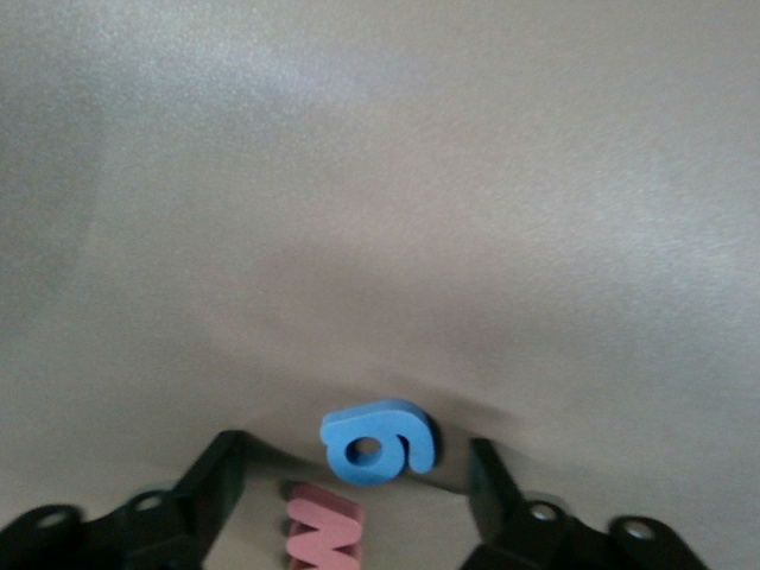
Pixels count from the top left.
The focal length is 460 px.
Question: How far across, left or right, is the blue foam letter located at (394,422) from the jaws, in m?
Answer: right: 0.014 m

